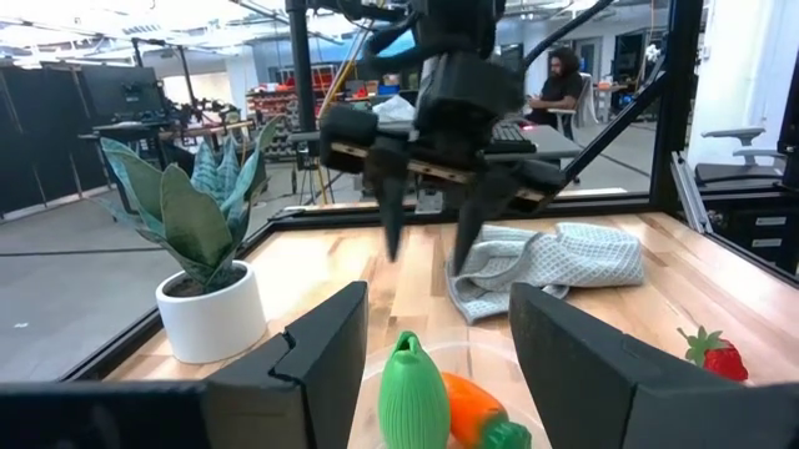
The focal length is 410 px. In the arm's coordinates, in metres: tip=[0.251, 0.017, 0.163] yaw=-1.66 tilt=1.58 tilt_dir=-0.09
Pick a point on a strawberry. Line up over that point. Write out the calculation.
Strawberry: at (714, 354)
Where the gripper would land: below the image
Error right in the image: about 0.235 m
Error up in the image: about 0.181 m
Image right, in the arm's axes = (cos(yaw), sin(yaw)) = (cos(-1.66), sin(-1.66)) = (-0.089, -0.996)
Image up, in the arm's axes = (-sin(yaw), cos(yaw)) = (0.996, -0.089)
Move = error right * image right + error up * image up = 0.235 * (-0.089, -0.996) + 0.181 * (0.996, -0.089) = (0.159, -0.250) m
Target = tip + move = (0.251, 0.017) + (0.159, -0.250) = (0.410, -0.233) m
Distance to move = sqrt(0.159^2 + (-0.250)^2) = 0.296 m
Already lined up (within 0.02 m)? 0.296 >= 0.02, so no
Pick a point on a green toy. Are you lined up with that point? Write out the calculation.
Green toy: at (415, 404)
Where the gripper would land: below the image
Error right in the image: about -0.013 m
Error up in the image: about 0.094 m
Image right, in the arm's axes = (cos(yaw), sin(yaw)) = (cos(-1.66), sin(-1.66)) = (-0.089, -0.996)
Image up, in the arm's axes = (-sin(yaw), cos(yaw)) = (0.996, -0.089)
Move = error right * image right + error up * image up = -0.013 * (-0.089, -0.996) + 0.094 * (0.996, -0.089) = (0.095, 0.005) m
Target = tip + move = (0.251, 0.017) + (0.095, 0.005) = (0.346, 0.022) m
Distance to move = sqrt(0.095^2 + 0.005^2) = 0.095 m
Lined up (within 0.02 m)? 0.095 >= 0.02, so no
